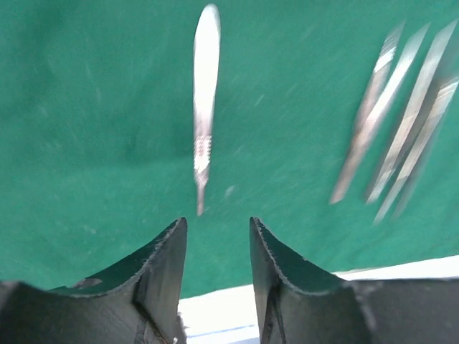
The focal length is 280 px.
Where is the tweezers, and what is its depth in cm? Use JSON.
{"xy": [363, 136], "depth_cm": 20.1}
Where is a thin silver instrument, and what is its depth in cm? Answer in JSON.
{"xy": [442, 39], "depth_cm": 17.1}
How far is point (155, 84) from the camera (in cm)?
15.9
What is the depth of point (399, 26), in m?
0.162
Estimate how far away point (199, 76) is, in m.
0.160
